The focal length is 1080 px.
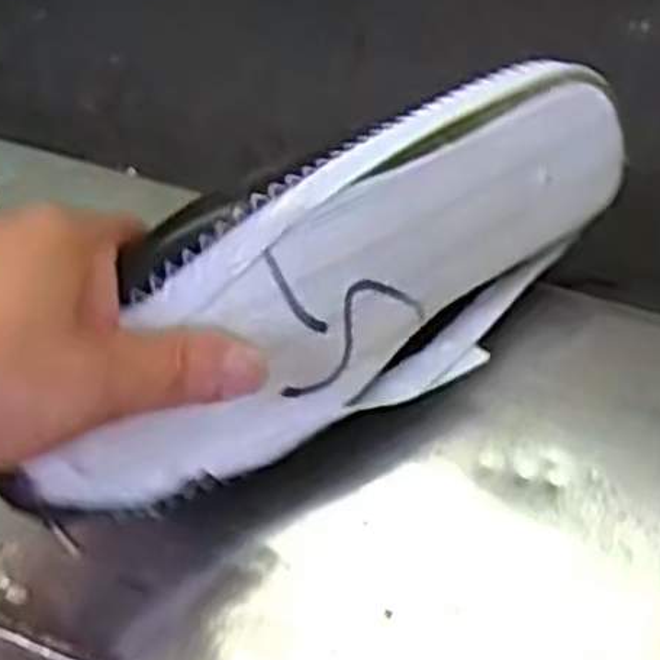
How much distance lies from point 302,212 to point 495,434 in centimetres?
11.9

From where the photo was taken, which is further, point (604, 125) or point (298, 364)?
point (604, 125)

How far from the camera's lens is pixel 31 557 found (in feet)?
1.297

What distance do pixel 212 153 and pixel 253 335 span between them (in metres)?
0.280

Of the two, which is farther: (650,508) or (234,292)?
(650,508)

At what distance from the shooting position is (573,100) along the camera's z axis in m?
0.413

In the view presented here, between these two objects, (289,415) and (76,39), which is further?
(76,39)

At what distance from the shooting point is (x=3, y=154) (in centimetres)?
56.9

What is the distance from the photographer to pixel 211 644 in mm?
367

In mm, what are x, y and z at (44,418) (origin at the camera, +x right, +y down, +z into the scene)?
(-80, 25, 305)

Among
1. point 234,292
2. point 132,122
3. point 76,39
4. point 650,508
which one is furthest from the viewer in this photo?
point 76,39

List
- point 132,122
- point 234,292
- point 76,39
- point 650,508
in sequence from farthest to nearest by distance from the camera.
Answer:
point 76,39 → point 132,122 → point 650,508 → point 234,292

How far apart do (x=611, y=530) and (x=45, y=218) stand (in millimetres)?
222

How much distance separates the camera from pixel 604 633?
366 millimetres

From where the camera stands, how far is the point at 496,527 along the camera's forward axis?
392mm

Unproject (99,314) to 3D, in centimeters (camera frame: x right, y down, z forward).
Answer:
(-6.9, -0.5, 32.3)

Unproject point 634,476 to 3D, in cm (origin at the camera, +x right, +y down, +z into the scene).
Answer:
(11.2, 5.3, 40.0)

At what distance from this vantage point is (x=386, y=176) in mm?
375

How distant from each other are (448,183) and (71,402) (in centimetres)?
15.9

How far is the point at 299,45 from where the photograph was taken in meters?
0.677

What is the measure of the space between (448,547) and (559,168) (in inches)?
5.92

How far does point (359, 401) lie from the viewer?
0.388 meters
